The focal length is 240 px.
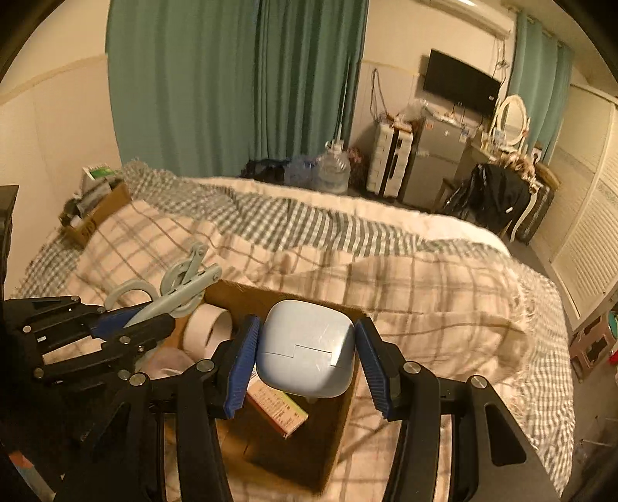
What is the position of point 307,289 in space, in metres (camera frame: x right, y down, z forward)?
(-0.002, 0.047, 0.362)

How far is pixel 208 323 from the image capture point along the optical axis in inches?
9.84

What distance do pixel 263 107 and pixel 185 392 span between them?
2360 mm

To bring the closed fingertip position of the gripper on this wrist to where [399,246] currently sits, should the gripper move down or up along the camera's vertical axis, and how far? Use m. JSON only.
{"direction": "up", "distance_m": 0.059}

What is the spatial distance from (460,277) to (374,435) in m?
0.260

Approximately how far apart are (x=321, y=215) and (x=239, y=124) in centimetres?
171.2

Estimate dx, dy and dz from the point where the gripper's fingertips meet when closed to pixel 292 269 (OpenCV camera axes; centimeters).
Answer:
(-2.7, -2.0, 26.0)

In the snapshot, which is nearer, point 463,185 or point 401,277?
point 401,277

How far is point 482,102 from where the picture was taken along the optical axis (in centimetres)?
134.0

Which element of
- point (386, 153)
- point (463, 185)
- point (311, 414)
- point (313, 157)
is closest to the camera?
point (311, 414)

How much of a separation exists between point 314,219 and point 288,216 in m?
0.055

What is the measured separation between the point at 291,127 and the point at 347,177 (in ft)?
2.877

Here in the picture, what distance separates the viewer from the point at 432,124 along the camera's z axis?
4.639 feet

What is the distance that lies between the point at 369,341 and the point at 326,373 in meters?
0.025

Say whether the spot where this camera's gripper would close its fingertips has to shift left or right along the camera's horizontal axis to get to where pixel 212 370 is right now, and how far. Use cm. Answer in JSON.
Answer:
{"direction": "left", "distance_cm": 3.6}

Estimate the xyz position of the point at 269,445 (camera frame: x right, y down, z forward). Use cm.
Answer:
(-4.5, 21.3, 20.8)

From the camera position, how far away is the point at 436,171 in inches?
64.31

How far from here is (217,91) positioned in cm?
124.3

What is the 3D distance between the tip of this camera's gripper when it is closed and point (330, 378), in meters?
0.035

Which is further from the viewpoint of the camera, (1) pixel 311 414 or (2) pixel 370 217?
(2) pixel 370 217

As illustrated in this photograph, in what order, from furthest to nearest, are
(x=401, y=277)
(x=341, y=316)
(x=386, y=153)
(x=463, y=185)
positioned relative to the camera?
1. (x=386, y=153)
2. (x=463, y=185)
3. (x=401, y=277)
4. (x=341, y=316)

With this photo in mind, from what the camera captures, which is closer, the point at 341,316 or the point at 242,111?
the point at 341,316

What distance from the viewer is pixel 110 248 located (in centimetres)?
31.1

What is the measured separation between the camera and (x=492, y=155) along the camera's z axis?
147.3 cm

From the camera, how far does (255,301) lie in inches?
10.56

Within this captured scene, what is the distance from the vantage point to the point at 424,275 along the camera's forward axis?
33.7 centimetres

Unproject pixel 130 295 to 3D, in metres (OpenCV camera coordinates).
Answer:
(-0.264, 0.055, 0.277)
